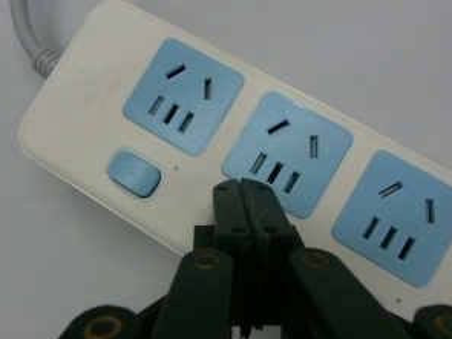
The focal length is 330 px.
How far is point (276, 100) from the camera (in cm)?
11.6
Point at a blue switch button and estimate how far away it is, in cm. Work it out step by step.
Location: (132, 172)
Endpoints: (114, 160), (156, 188)
Size in pixels = √((156 - 114)² + (188 - 160)²) = 50 px
True size ≈ 1.8 cm
Distance from the camera = focal length · true size / size in pixels = 330 · 1.8 / 50 = 11.9 cm
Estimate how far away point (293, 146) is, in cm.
11.3
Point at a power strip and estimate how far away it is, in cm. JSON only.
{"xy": [157, 118], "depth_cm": 11.9}
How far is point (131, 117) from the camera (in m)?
0.12
